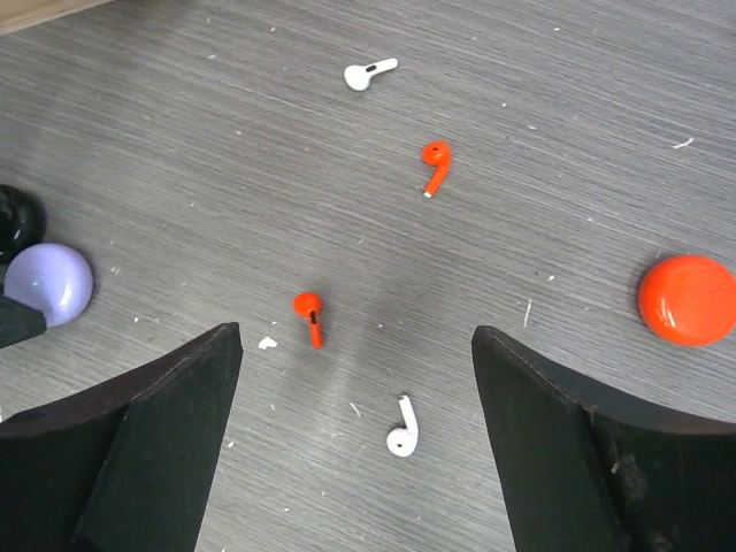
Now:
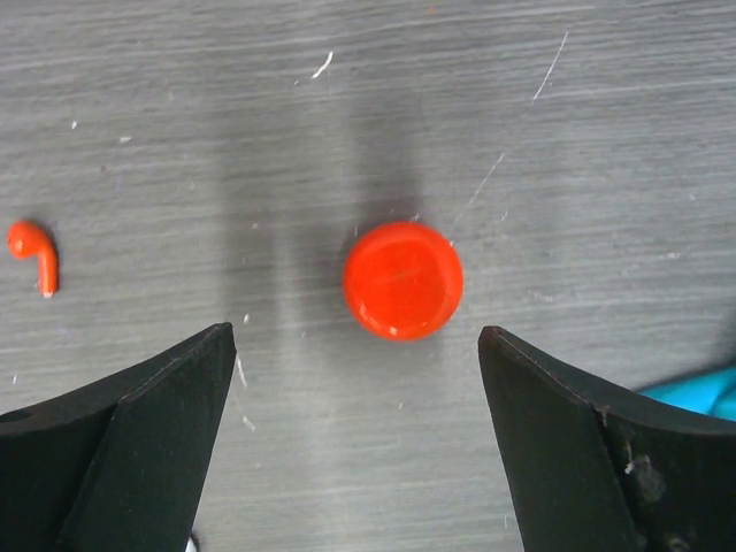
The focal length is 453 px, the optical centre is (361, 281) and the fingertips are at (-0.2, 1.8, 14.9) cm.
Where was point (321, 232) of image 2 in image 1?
[632, 244]
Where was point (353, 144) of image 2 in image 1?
[681, 199]
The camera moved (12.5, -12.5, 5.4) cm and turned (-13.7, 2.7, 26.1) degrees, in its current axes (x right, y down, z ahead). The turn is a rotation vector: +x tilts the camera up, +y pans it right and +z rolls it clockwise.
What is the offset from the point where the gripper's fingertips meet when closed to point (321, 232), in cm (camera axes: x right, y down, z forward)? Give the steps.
In image 1: (632, 244)
Lens distortion: small
With the camera's turn undone = (632, 244) rotated by (13.7, -2.7, -26.1) degrees = (554, 16)
Shift in x = 554 - 321 = 233 px
Pixels from centre = 554 - 361 = 193 px
Depth = (focal length * move right - pixels from centre * move ahead) / shift = (453 * 12.5 - 193 * 5.4) / 233 = (5662.5 - 1042.2) / 233 = 4620.3 / 233 = 19.8 cm
Right of the camera = (x - centre x) * depth / focal length = (321 - 361) * 19.8 / 453 = -1.7 cm
Down from the camera = (y - centre y) * depth / focal length = (232 - 281) * 19.8 / 453 = -2.1 cm
From the fingertips = (right, down, depth) - fingertips = (-1.7, -2.1, 19.8) - (-0.2, 1.8, 14.9) = (-1.5, -3.9, 4.9) cm
If I closed now, would that point be between the fingertips? no
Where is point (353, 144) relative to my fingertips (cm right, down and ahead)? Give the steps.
In image 1: (681, 199)
Lens distortion: small
With the camera's turn undone = (681, 199) rotated by (13.7, -2.7, -26.1) degrees = (586, -57)
Shift in x = 586 - 353 = 233 px
Pixels from centre = 586 - 361 = 225 px
Depth = (focal length * move right - pixels from centre * move ahead) / shift = (453 * 12.5 - 225 * 5.4) / 233 = (5662.5 - 1215) / 233 = 4447.5 / 233 = 19.1 cm
Right of the camera = (x - centre x) * depth / focal length = (353 - 361) * 19.1 / 453 = -0.3 cm
Down from the camera = (y - centre y) * depth / focal length = (144 - 281) * 19.1 / 453 = -5.8 cm
From the fingertips = (right, down, depth) - fingertips = (-0.3, -5.8, 19.1) - (-0.2, 1.8, 14.9) = (-0.1, -7.6, 4.2) cm
If I closed now, would that point be between the fingertips? no
